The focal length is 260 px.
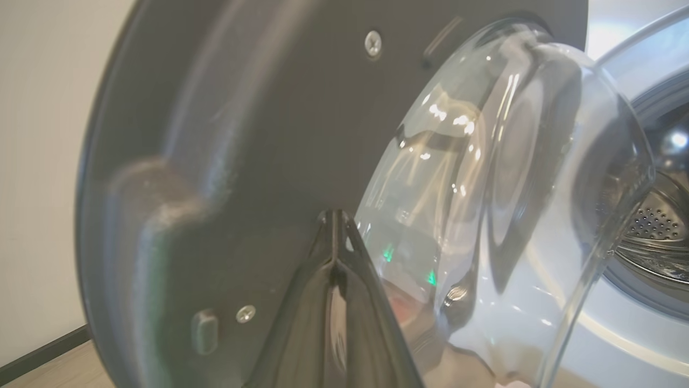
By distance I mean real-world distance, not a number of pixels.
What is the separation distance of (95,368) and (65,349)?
112 millimetres

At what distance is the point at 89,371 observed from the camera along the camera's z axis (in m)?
0.561

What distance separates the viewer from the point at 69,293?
23.48 inches

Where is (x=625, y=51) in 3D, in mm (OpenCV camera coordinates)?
(307, -145, 270)

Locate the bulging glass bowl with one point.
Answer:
[484,178]

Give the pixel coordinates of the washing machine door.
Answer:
[243,134]

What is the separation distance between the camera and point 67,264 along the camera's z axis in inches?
22.77

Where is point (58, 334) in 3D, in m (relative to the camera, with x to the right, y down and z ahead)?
(-0.686, 0.359, 0.592)

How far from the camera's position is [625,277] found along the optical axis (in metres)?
0.352

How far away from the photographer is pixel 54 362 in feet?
1.873

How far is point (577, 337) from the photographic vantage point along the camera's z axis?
403 mm

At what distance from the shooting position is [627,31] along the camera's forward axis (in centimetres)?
26.5

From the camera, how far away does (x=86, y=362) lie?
0.577 metres
